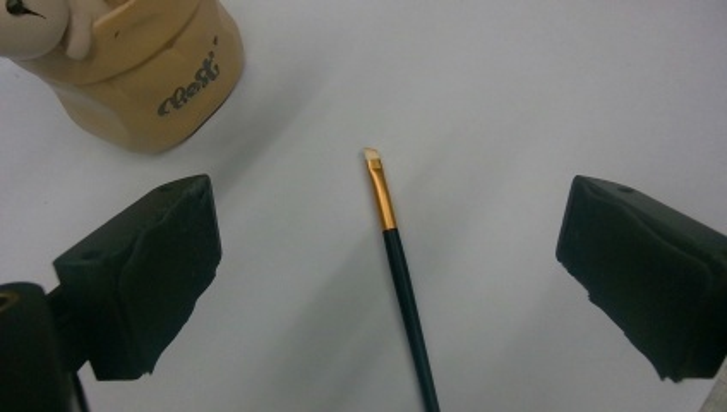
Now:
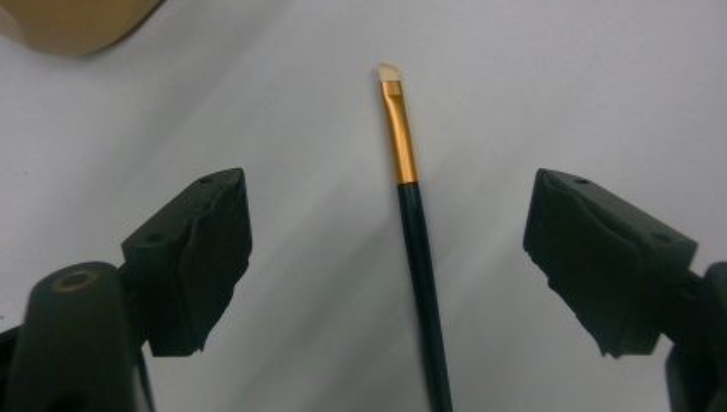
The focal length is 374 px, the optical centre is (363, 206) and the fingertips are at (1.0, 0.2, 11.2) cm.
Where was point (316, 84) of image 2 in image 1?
[320, 164]
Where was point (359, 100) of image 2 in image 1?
[352, 173]
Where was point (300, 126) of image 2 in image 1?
[309, 193]
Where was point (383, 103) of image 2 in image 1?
[368, 174]
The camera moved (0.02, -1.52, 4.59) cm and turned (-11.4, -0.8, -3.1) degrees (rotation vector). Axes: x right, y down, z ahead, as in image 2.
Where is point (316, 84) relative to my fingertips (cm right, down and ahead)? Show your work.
Same point in image 1: (320, 164)
Lens distortion: small
Without the rotation = (320, 164) rotated by (11.4, 0.8, 3.1) degrees = (328, 84)
Disparity in x = 328 − 316 = 12 px
Pixels from centre = 328 − 363 = -35 px
Depth = (focal length × move right − pixels from centre × move ahead) ÷ disparity = (374 × 0.02 − (-35) × 4.59) ÷ 12 = (7.48 − (-160.65)) ÷ 12 = 168.13 ÷ 12 = 14.0 cm
Right of the camera = (x − centre x) × depth ÷ focal length = (316 − 363) × 14.0 ÷ 374 = -1.8 cm
Down from the camera = (y − centre y) × depth ÷ focal length = (84 − 206) × 14.0 ÷ 374 = -4.6 cm
From the fingertips = (right, down, depth) − fingertips = (-1.8, -4.6, 14.0) − (1.0, 0.2, 11.2) = (-2.8, -4.8, 2.8) cm
Between the fingers? no
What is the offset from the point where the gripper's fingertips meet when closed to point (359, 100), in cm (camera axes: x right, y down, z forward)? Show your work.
Same point in image 1: (352, 173)
Lens distortion: small
Without the rotation = (352, 173) rotated by (11.4, 0.8, 3.1) degrees = (361, 95)
Disparity in y = 95 − 100 = -5 px, too small to triangulate
Depth ≈ 13.2 cm
Right of the camera = (x − centre x) × depth ÷ focal length = (359 − 363) × 13.2 ÷ 374 = -0.1 cm
Down from the camera = (y − centre y) × depth ÷ focal length = (100 − 206) × 13.2 ÷ 374 = -3.7 cm
From the fingertips = (right, down, depth) − fingertips = (-0.1, -3.7, 13.2) − (1.0, 0.2, 11.2) = (-1.1, -3.9, 2.0) cm
Between the fingers? no
